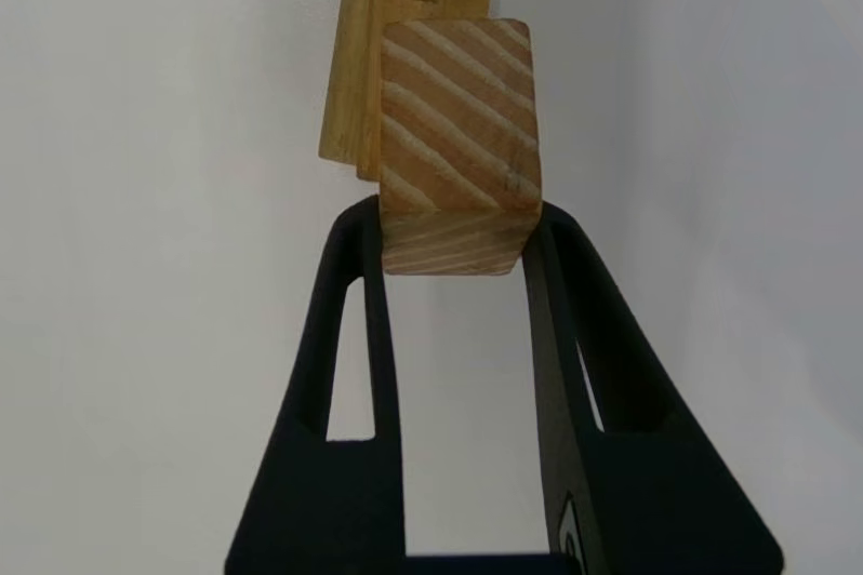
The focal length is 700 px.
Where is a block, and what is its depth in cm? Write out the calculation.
Position in the image: (457, 94)
Endpoints: (458, 20), (460, 274)
Size in pixels = √((460 − 458)² + (274 − 20)²) = 254 px
True size ≈ 4.3 cm
Depth = focal length × true size / size in pixels = 700 × 4.3 / 254 = 11.9 cm
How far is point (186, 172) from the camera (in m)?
0.236
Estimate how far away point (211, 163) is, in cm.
23.4
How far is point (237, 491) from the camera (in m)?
0.289
